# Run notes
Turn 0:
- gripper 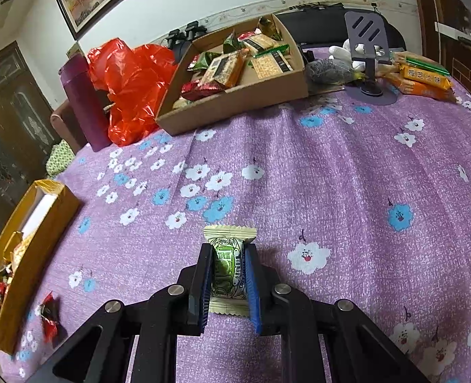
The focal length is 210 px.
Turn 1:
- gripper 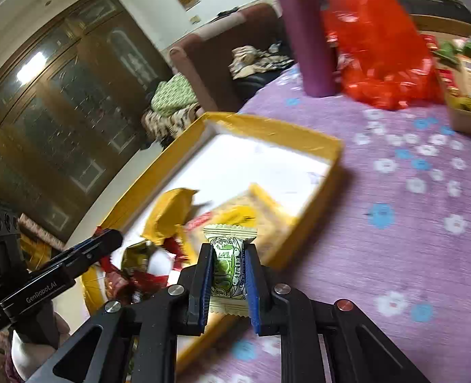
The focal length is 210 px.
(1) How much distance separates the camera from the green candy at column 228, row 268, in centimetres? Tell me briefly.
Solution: 10.9 centimeters or so.
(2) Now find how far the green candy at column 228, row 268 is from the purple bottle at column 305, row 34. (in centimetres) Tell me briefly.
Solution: ~31.2 centimeters
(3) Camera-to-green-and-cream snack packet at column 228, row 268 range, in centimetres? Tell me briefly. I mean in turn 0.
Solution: Roughly 10.9 centimeters from the viewpoint.
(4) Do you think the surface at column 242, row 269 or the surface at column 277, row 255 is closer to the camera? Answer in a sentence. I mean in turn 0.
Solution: The surface at column 242, row 269 is the nearer one.
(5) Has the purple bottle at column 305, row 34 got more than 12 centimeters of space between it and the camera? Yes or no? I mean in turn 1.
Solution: yes
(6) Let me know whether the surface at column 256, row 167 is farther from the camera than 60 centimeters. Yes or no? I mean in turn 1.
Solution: no
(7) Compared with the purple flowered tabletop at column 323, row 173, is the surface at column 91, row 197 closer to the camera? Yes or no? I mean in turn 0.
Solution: no
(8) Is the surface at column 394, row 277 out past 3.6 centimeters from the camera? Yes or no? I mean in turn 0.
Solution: yes
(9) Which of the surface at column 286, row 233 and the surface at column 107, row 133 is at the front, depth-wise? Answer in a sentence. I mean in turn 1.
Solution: The surface at column 286, row 233 is closer to the camera.
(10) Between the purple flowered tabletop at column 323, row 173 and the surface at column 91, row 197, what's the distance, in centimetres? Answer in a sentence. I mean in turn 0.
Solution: My estimate is 30.5 centimeters.
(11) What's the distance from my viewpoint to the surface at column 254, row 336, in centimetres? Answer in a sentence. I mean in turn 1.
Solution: I'd estimate 14.2 centimeters.
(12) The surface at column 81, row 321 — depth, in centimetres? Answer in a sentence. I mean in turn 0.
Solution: The depth is 12.6 centimeters.
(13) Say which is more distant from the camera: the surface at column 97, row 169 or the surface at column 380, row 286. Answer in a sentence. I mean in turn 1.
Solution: That would be the surface at column 97, row 169.
